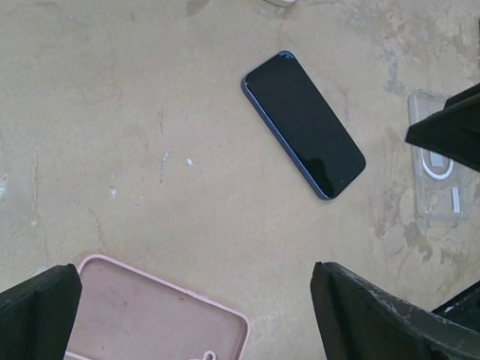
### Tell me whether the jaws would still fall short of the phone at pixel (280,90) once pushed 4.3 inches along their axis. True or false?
True

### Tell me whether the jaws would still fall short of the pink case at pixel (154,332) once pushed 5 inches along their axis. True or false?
False

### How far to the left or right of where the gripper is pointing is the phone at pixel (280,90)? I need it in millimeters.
69 right

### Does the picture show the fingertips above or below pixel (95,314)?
Above

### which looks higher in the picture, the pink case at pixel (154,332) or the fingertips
The fingertips

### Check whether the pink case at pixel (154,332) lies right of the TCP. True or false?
False

